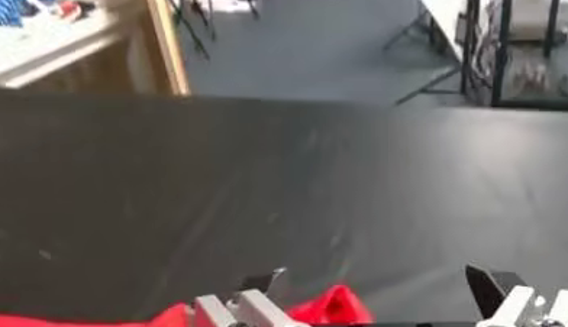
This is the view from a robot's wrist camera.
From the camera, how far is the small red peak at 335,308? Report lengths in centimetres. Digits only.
27.0
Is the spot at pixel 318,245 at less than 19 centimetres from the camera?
no
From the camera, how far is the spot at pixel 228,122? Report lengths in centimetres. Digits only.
55.0
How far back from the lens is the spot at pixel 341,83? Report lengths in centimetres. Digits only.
278.8
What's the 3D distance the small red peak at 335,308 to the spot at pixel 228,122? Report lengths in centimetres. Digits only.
32.1
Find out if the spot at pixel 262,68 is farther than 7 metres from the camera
no
